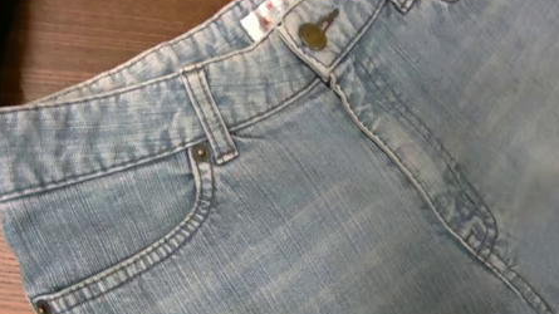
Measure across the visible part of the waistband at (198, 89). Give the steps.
Physical size ≈ 7.3 cm
Endpoints: (176, 39), (229, 159)
Size in the image = sqrt((229 - 176)^2 + (159 - 39)^2) = 131 px
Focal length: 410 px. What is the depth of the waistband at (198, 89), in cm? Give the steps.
Depth = focal length * physical size / size in the image = 410 * 7.3 / 131 = 22.8 cm
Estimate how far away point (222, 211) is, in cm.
22.4
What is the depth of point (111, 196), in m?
0.21
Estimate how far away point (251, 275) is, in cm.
22.4
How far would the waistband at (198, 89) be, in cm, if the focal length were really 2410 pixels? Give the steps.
Depth = focal length * physical size / size in the image = 2410 * 7.3 / 131 = 134.3 cm
